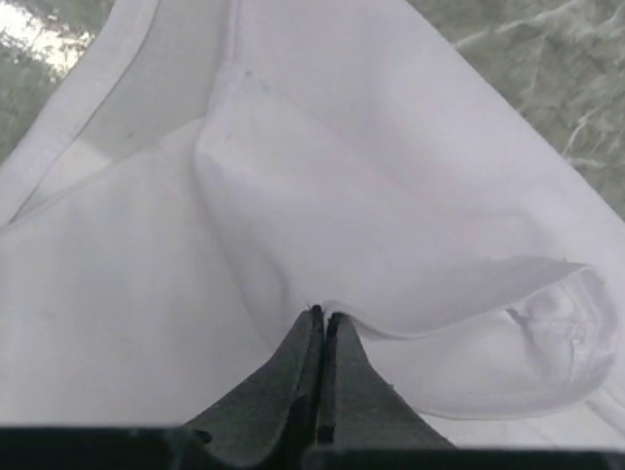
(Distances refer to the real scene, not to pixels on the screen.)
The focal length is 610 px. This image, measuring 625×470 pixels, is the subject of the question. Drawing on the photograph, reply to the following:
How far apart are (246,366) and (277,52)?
13.1 centimetres

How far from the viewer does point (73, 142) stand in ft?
0.760

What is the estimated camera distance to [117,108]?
23.6 centimetres

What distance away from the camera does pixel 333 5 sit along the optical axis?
255 millimetres

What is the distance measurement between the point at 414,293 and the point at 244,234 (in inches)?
3.13

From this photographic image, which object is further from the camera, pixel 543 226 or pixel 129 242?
pixel 543 226

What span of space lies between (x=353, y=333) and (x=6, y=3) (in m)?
0.180

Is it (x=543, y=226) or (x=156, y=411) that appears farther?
(x=543, y=226)

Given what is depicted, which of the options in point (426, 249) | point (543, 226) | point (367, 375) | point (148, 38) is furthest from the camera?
point (543, 226)

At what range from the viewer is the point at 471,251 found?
0.924 ft

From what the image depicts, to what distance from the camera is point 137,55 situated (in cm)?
23.6

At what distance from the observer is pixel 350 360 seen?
109mm

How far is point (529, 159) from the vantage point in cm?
29.1

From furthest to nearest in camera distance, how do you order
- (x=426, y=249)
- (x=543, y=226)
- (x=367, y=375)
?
(x=543, y=226)
(x=426, y=249)
(x=367, y=375)

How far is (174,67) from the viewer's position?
0.240 m

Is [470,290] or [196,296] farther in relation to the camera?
[470,290]

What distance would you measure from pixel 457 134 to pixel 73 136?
0.162 meters

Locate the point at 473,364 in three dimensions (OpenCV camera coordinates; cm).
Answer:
(7.6, 6.1, 28.1)

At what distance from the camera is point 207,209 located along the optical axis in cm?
24.8

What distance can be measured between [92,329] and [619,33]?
0.941 ft

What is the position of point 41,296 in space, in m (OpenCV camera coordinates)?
(-0.101, 0.023, 0.232)

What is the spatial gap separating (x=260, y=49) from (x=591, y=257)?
0.196 meters

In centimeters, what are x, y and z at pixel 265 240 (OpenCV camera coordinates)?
(-1.9, 0.2, 25.0)
